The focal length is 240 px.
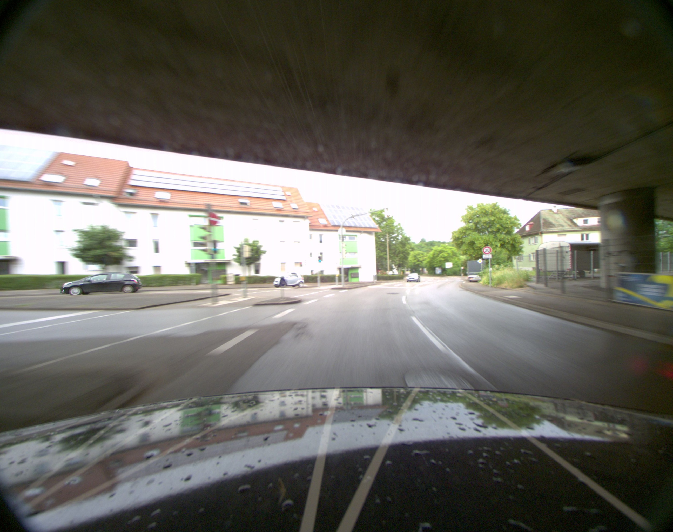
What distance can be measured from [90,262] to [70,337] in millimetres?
20991

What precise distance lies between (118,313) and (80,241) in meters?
18.4

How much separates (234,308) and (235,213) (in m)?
21.6

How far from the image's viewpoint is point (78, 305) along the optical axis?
10.3m

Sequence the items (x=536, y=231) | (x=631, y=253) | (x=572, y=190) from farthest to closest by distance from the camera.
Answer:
(x=536, y=231) > (x=631, y=253) > (x=572, y=190)

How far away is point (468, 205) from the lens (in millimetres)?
44669

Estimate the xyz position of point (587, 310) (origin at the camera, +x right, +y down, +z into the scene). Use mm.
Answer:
(8183, 1354, 7737)

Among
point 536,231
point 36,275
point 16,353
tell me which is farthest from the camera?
point 536,231

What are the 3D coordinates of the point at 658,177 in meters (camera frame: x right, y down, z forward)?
(11.00, -3.14, 8.10)

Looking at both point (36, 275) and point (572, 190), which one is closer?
point (572, 190)

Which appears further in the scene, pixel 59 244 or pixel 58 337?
pixel 59 244

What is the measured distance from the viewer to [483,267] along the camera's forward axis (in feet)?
114

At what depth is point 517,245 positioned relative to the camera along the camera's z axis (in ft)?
129

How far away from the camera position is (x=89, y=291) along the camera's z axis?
1537 centimetres

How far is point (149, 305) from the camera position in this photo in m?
10.3

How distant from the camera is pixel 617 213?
10.4 metres

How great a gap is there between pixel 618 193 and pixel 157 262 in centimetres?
3402

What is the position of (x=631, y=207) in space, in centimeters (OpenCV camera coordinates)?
(1255, -259, 1008)

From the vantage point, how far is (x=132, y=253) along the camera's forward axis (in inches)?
929

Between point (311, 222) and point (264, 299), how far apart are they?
81.1 ft

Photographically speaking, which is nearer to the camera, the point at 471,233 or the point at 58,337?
the point at 58,337

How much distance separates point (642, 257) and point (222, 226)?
104ft

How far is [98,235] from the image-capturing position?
64.3 ft
